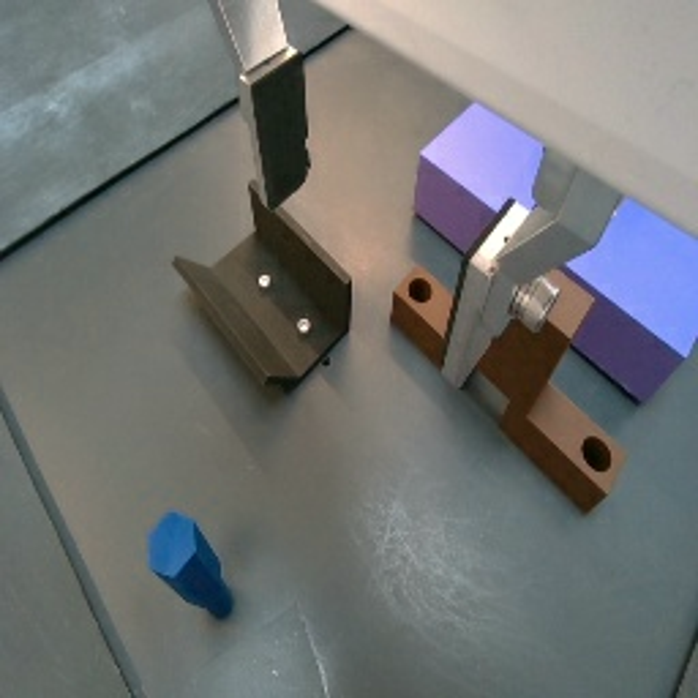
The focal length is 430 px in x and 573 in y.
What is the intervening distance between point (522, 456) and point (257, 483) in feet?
0.627

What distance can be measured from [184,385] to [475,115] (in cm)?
31.6

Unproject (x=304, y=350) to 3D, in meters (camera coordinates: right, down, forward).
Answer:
(-0.030, 0.001, 0.340)

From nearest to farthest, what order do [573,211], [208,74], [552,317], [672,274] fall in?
[573,211] < [552,317] < [672,274] < [208,74]

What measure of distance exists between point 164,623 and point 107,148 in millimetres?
349

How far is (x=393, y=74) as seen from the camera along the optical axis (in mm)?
519

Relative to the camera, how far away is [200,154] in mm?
454

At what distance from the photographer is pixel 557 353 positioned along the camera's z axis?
0.797ft

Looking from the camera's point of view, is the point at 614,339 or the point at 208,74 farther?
the point at 208,74

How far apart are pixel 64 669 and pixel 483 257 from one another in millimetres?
268

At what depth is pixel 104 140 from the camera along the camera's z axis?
16.73 inches

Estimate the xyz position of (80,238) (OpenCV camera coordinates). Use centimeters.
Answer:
(-24.8, -7.9, 40.1)

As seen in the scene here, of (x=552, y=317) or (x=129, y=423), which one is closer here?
(x=552, y=317)

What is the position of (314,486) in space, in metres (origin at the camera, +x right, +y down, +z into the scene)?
(-0.019, 0.073, 0.299)

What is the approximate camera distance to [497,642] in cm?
25.8

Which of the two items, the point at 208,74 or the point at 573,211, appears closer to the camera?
the point at 573,211

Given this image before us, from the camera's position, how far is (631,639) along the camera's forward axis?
0.847 feet

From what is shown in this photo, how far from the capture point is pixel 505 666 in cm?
25.2

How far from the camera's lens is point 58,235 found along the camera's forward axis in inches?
15.82

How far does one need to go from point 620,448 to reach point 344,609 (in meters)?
0.197

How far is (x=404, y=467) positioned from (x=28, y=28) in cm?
45.3

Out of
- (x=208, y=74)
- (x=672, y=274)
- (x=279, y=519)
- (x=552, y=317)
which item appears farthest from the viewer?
(x=208, y=74)

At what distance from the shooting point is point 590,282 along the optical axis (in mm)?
308
